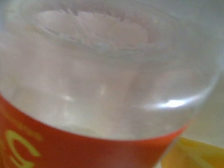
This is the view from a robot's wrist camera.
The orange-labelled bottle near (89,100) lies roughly 2.2 centimetres from the fingertips.
